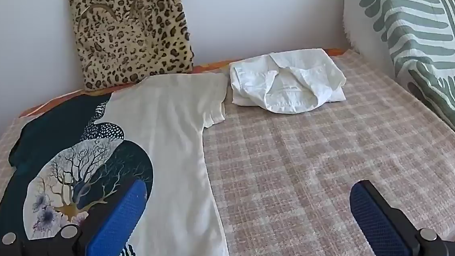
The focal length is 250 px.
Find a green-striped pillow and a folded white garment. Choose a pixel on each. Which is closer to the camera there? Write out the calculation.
Green-striped pillow: pixel (425, 18), depth ≈ 58.7 cm
Folded white garment: pixel (285, 82), depth ≈ 48.4 cm
Compare the depths: 48.4 < 58.7
Answer: folded white garment
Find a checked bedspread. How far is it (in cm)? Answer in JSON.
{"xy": [305, 158], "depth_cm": 34.8}
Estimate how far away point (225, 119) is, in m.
0.454
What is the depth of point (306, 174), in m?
0.320
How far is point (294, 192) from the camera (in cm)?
29.7
